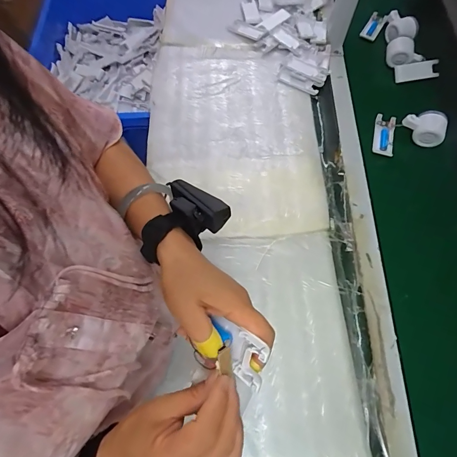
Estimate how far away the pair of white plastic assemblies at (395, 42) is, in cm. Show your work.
Endpoints: (375, 11), (427, 79)
Physical size: about 20.6 cm
Apparent size = sqrt((427 - 375)^2 + (79 - 11)^2) = 86 px
Focal length: about 330 px
Distance = focal length * physical size / apparent size = 330 * 20.6 / 86 = 79.0 cm
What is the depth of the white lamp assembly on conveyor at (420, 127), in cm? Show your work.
Endpoints: (373, 135), (446, 132)
Physical size: about 15.2 cm
Apparent size = sqrt((446 - 373)^2 + (135 - 132)^2) = 73 px
Distance = focal length * physical size / apparent size = 330 * 15.2 / 73 = 68.7 cm
